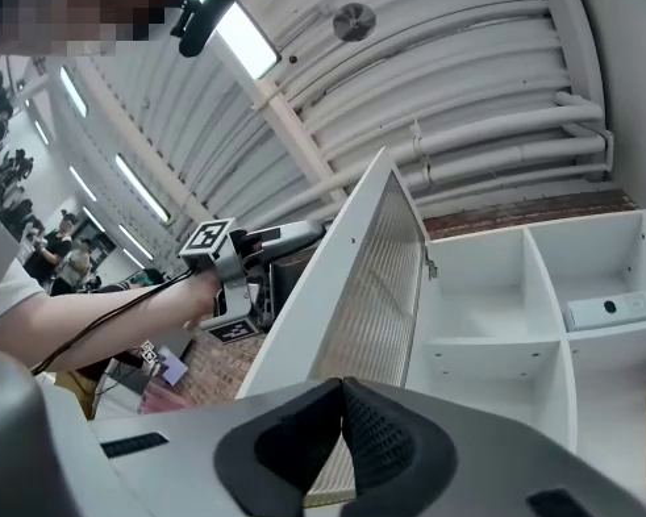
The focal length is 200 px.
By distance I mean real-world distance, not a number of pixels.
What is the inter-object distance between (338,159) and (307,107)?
509mm

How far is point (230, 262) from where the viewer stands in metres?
0.220

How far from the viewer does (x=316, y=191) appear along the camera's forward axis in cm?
145.5

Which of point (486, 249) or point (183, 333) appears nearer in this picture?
point (486, 249)

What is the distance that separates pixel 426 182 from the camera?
1.046 metres

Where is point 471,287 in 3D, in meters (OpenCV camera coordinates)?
(0.545, 0.099, 0.611)

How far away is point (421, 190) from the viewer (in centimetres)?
114.9

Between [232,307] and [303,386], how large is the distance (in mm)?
148

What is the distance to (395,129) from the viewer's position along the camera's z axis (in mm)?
1285

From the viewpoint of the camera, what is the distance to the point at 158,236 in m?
3.920

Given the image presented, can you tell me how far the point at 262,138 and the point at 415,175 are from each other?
148.6 centimetres

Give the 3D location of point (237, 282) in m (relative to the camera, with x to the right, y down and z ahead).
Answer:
(-0.101, 0.027, 0.224)

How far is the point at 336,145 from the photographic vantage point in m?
1.565

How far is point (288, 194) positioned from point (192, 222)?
2.300 m

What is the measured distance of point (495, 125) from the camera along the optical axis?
2.207 feet

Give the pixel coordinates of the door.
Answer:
(365, 297)

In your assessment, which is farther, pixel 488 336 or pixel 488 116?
pixel 488 116

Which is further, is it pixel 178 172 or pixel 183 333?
pixel 178 172
